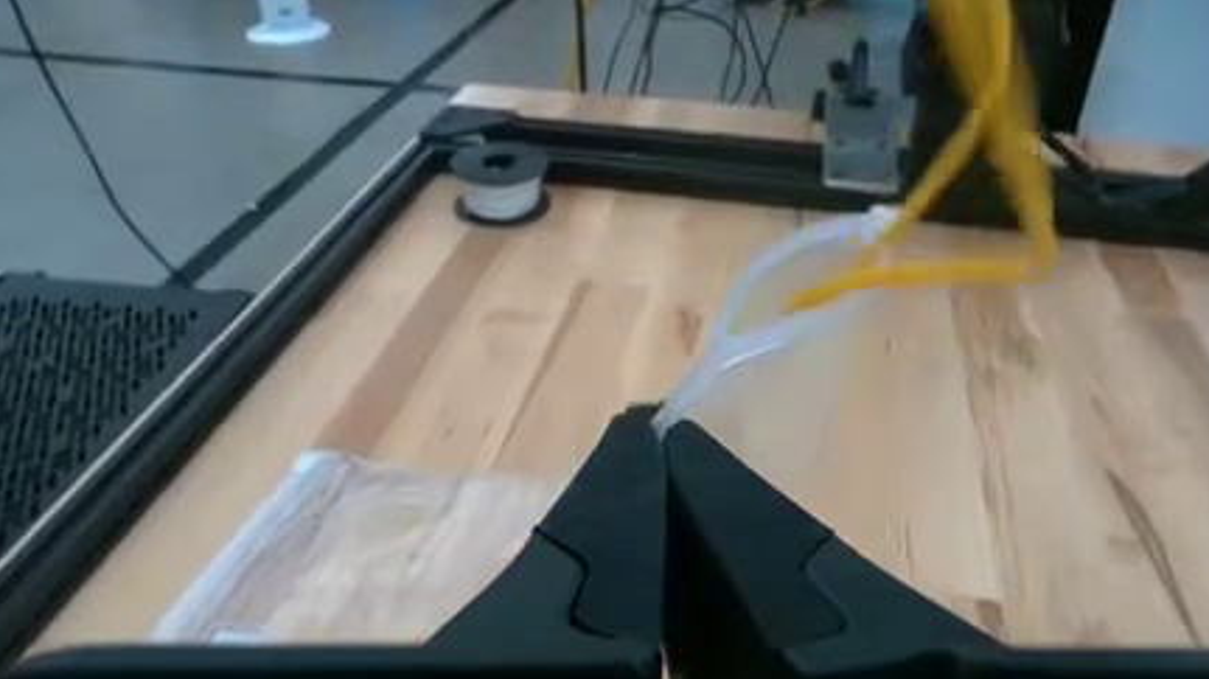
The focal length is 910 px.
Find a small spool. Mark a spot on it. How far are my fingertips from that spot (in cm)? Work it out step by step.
Where the fingertips would meet: at (661, 468), depth ≈ 11.0 cm
Small spool: at (503, 200), depth ≈ 61.5 cm
Ahead = object depth − fingertip depth = 61.5 − 11.0 = 50.5 cm
Right of the fingertips ≈ -6.0 cm
Down from the fingertips ≈ -9.3 cm
Total distance = √(ahead² + right² + down²) = √(50.5² + (-6.0)² + (-9.3)²) = 51.7 cm
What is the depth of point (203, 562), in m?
0.38
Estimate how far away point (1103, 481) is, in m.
0.41
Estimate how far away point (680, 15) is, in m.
3.41
